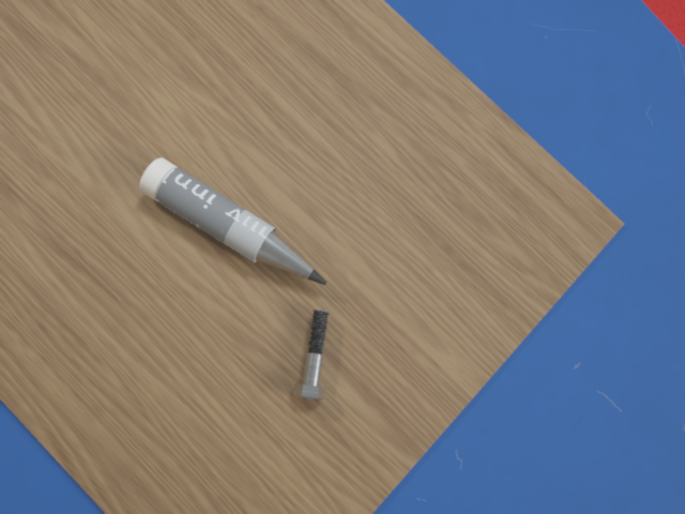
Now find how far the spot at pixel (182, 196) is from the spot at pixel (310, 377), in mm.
101 mm
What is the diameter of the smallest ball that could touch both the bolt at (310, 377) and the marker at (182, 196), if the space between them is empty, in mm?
12 mm
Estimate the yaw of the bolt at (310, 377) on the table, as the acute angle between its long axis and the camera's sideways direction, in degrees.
82°
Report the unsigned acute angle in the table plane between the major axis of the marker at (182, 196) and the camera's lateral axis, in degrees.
31°
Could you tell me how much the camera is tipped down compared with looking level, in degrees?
74°
